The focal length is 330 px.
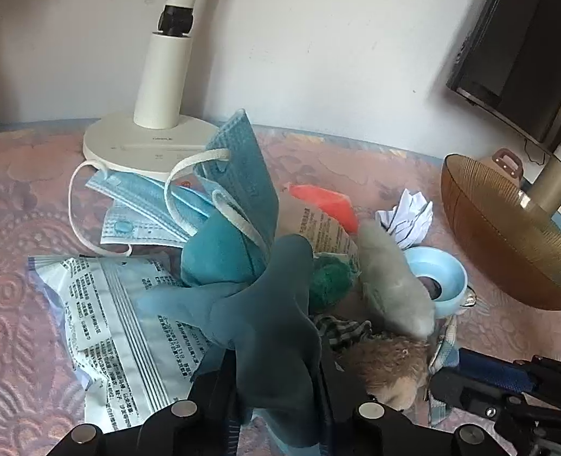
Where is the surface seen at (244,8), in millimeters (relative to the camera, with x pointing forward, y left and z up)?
(337, 41, 266)

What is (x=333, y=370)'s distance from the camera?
0.298 feet

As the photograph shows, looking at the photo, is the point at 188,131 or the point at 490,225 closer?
the point at 490,225

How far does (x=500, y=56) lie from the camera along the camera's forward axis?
37.5 centimetres

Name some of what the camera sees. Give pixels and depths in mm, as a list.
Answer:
- wipes pack [117, 316]: 130 mm
- dark teal cloth [269, 311]: 101 mm
- brown plush toy [388, 365]: 139 mm

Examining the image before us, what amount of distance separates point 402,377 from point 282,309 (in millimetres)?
80

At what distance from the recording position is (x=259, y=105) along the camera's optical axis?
17.35 inches

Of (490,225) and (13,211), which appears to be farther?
(490,225)

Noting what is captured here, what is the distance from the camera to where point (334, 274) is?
0.164m

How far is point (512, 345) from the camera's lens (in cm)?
26.3

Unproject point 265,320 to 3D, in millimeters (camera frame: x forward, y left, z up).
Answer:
(99, 5, -28)

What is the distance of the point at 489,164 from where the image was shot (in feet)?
1.995

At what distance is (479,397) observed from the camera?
0.413 feet

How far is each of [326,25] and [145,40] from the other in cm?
23.0

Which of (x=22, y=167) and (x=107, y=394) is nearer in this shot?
(x=107, y=394)

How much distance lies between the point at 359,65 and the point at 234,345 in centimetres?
46.4

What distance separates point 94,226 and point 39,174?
0.088 metres

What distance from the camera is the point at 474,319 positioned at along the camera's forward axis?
27.3cm
